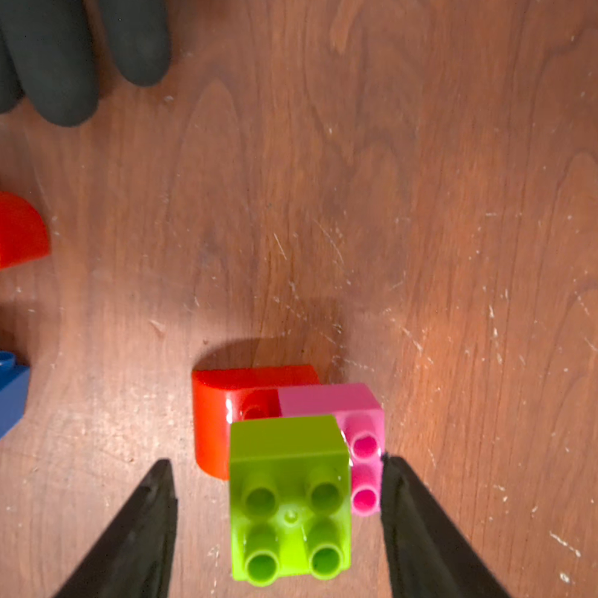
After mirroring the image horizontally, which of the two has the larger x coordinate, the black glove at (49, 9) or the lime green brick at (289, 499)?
the black glove
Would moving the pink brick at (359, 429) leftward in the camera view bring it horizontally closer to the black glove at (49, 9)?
yes
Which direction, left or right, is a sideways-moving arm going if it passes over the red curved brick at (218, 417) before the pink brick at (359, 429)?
right
